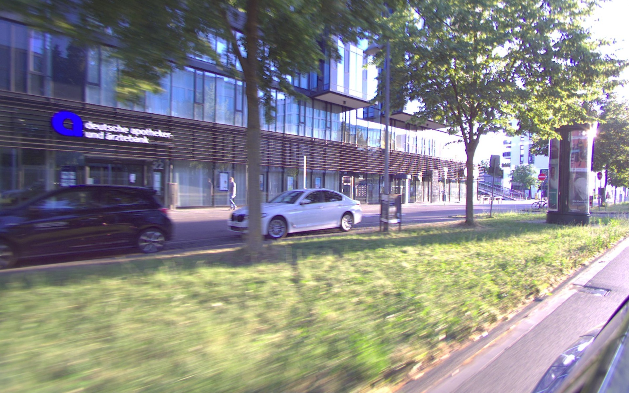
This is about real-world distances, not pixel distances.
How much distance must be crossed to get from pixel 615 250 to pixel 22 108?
70.2 feet

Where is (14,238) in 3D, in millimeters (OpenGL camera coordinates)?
(-5057, -757, -5554)

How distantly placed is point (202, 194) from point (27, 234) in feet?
46.7

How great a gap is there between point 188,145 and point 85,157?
5111 mm

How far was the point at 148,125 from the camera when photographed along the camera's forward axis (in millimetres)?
18260

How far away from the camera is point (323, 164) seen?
2489 cm

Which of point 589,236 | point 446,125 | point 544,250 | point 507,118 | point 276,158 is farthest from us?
point 276,158

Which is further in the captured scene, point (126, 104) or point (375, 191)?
point (375, 191)

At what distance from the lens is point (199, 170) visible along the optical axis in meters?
19.5

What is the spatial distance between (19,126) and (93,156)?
569 centimetres

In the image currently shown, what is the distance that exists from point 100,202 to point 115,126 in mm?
11250

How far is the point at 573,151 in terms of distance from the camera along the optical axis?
546 inches

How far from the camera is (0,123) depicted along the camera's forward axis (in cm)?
1621

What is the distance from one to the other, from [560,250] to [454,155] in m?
37.3

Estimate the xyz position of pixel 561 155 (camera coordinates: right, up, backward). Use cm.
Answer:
(1098, 156, -1422)

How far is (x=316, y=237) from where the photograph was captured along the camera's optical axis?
8.84 meters

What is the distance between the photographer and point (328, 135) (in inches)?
1028

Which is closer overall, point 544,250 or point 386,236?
point 544,250

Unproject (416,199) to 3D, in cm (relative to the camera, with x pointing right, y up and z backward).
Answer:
(1115, -73, -3420)

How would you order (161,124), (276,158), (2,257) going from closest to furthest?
(2,257)
(161,124)
(276,158)

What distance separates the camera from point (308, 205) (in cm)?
1009

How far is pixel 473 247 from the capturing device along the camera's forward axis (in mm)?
8042

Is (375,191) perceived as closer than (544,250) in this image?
No
